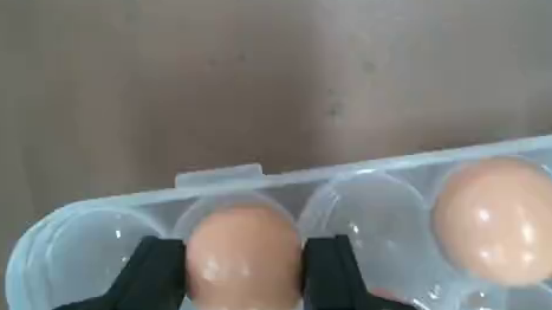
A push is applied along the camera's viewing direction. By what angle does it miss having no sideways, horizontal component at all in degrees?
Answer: 14°
